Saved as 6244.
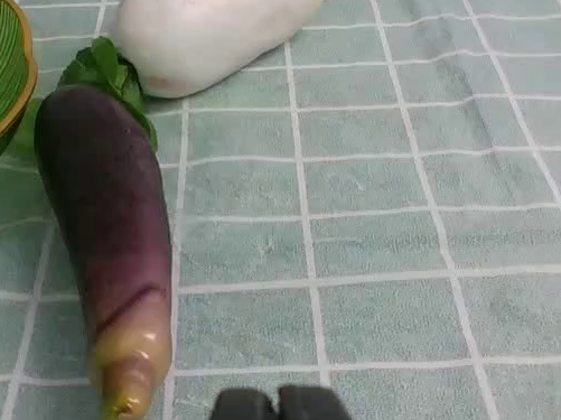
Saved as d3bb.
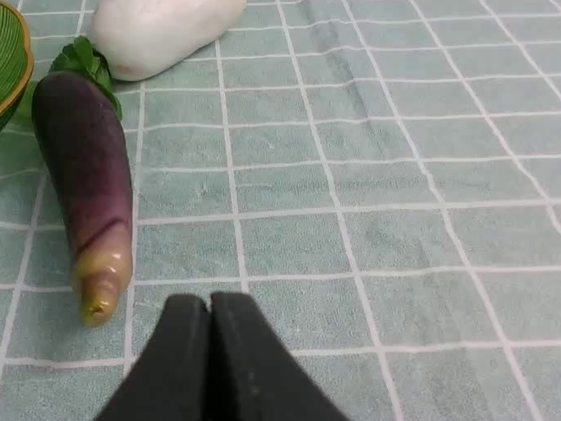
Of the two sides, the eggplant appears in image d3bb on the left.
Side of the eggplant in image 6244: left.
